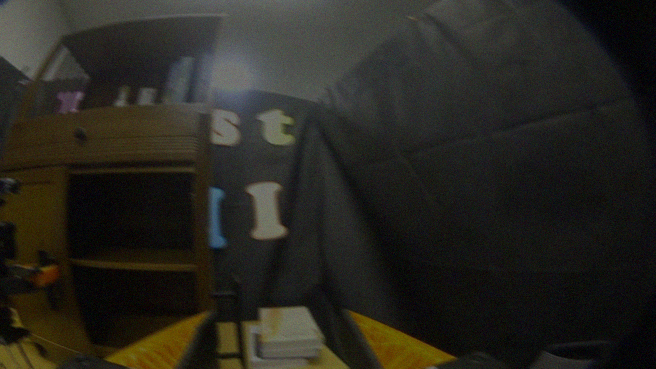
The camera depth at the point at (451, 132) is 67.6 centimeters.
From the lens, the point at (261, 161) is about 130.5 centimeters away.
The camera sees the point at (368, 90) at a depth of 109.3 centimeters.
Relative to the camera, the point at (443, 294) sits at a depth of 64.1 centimeters.
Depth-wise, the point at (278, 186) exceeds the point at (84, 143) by 98.1 centimeters.
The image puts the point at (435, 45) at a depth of 71.1 centimeters.
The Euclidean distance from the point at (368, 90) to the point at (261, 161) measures 68.8 centimeters.
